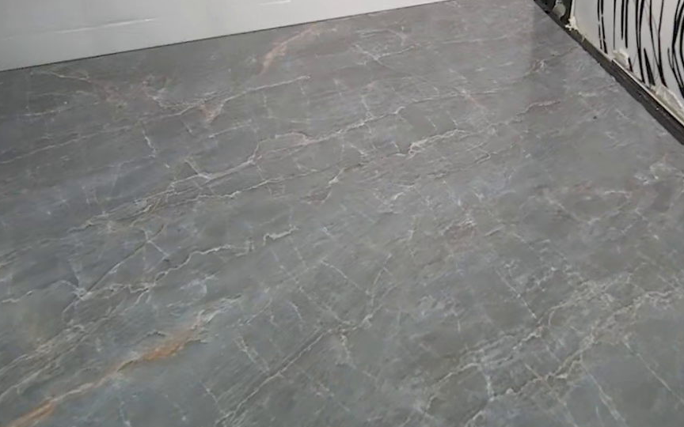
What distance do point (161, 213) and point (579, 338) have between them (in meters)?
0.22

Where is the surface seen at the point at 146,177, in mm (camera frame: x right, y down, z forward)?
(-103, -22, 330)

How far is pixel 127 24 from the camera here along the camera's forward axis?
0.47m

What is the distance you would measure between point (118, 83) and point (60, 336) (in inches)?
8.06

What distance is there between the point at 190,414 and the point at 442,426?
9.4 cm

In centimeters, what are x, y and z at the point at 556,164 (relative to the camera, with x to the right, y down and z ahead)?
(12.3, -2.6, 28.3)

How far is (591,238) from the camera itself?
0.24 meters

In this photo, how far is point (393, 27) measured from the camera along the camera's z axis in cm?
42.6

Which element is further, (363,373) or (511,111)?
(511,111)

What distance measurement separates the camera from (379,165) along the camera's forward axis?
12.03 inches

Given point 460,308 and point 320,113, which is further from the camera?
point 320,113

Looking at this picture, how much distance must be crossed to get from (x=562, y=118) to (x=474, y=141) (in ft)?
0.20

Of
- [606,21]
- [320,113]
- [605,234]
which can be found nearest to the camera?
[605,234]

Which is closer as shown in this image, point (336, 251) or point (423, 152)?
point (336, 251)

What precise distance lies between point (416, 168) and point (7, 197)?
21.9 cm

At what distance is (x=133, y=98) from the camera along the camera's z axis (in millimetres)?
393

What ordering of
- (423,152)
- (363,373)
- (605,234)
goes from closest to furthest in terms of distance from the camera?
(363,373), (605,234), (423,152)

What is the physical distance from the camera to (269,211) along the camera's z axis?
0.29 metres

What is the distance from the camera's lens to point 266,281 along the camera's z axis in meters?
0.26

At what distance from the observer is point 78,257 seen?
29.4cm

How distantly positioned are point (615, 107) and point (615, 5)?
0.16 m

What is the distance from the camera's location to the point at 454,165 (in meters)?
0.30

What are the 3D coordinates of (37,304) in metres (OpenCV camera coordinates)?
(-0.128, 0.034, 0.278)
